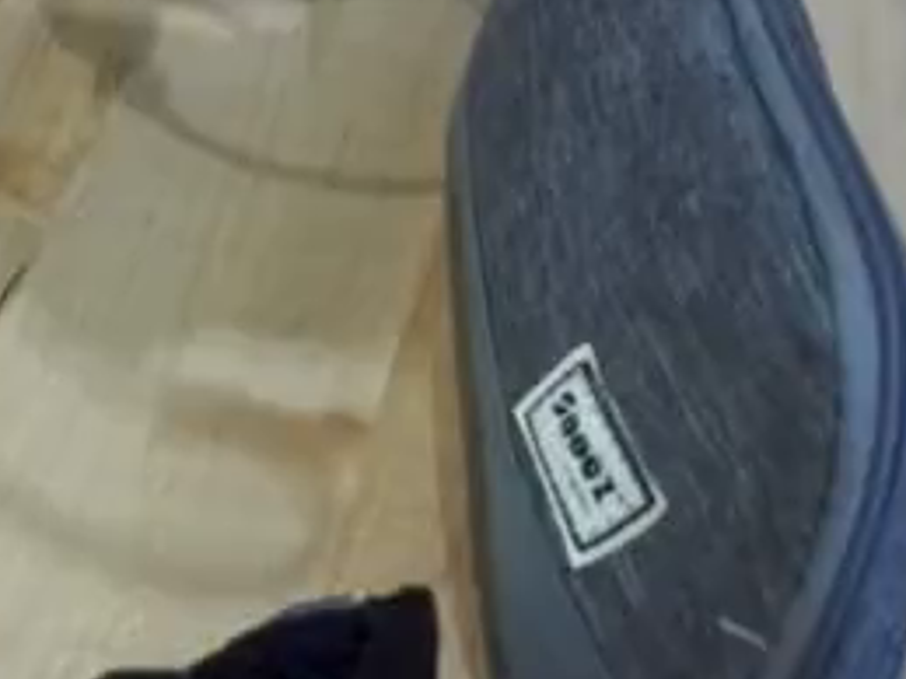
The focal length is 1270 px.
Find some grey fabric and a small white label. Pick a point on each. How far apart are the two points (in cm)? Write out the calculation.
Grey fabric: pixel (669, 225), depth ≈ 20.5 cm
Small white label: pixel (606, 505), depth ≈ 21.0 cm
Gap across the image ≈ 4.6 cm
Depth gap = 21.0 − 20.5 = 0.5 cm
Straight-line distance = √(gap across the image² + depth gap²) = √(4.6² + 0.5²) = 4.6 cm
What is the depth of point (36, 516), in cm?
25.6
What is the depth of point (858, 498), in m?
0.177
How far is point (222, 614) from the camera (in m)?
0.247
